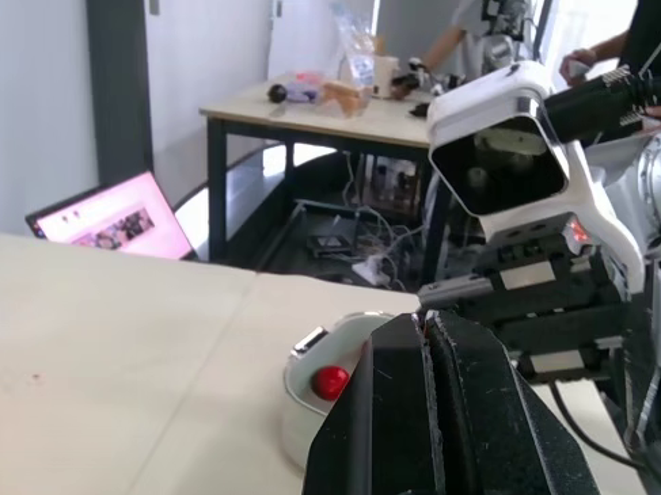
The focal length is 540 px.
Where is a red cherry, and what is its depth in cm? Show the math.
Position in the image: (331, 379)
Opposite edges: (319, 396), (339, 367)
Apparent span = √((339 - 319)² + (396 - 367)²) = 35 px
Physical span ≈ 2.7 cm
Depth = focal length × physical span / apparent span = 540 × 2.7 / 35 = 41.7 cm
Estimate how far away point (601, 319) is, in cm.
19.7
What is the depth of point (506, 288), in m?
0.204
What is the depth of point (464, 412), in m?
0.065
